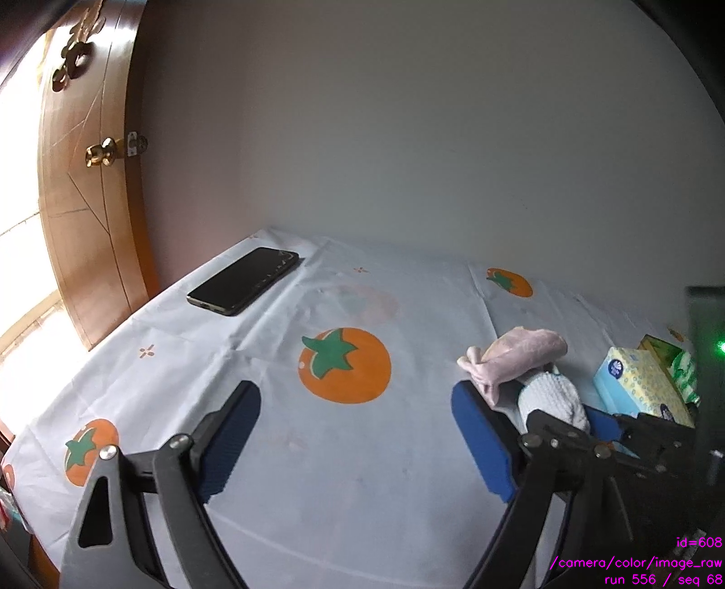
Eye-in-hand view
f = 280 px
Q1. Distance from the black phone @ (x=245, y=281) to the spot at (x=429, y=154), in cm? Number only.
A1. 33.9

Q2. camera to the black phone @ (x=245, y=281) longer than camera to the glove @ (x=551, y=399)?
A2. yes

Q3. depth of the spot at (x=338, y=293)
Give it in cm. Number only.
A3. 31.9

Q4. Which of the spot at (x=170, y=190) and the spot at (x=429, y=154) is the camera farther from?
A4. spot at (x=170, y=190)

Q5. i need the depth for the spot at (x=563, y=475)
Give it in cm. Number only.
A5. 5.6

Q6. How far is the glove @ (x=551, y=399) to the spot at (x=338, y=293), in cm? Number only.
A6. 24.4

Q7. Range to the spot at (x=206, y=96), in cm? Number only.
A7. 38.6

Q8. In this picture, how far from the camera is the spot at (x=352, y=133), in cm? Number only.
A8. 39.4

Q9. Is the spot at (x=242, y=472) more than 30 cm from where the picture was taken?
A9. no

